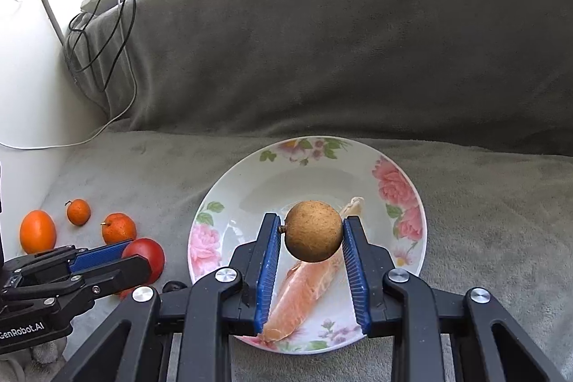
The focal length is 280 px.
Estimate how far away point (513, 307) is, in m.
0.133
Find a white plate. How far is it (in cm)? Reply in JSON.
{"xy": [234, 197], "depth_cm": 23.4}
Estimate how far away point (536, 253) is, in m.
0.153
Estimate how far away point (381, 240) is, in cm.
18.8
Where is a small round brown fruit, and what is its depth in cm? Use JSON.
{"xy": [313, 231], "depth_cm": 10.7}
